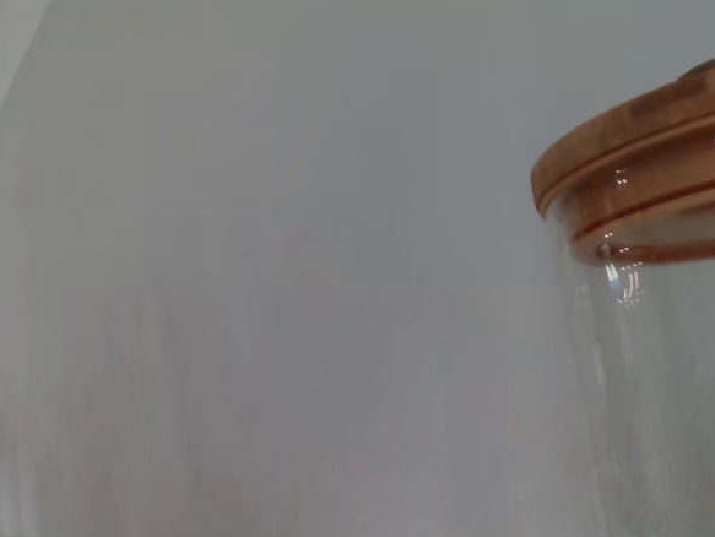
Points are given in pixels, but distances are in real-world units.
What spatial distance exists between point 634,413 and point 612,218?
9.4cm

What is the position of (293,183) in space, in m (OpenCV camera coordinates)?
(-0.057, -0.076, 0.658)

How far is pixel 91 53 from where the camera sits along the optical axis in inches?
40.76

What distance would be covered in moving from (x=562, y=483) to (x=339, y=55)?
1.187ft

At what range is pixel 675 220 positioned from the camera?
0.803 ft

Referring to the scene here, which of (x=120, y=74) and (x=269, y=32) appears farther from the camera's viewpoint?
(x=120, y=74)

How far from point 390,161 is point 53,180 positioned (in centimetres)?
81.6

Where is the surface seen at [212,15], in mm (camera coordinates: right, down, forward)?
(-148, -259, 764)

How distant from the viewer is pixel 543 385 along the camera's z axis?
0.452 m

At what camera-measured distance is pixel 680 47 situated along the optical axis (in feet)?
1.178

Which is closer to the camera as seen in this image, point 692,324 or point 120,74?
point 692,324

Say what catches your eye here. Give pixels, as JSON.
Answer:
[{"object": "glass wall", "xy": [669, 390]}]

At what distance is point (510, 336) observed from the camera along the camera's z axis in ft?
1.535

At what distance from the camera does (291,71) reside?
2.150 ft

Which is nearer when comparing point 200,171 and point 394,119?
point 394,119

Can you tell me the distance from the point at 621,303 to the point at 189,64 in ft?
2.076

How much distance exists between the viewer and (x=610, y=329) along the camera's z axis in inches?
11.90

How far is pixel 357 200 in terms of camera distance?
0.585 metres
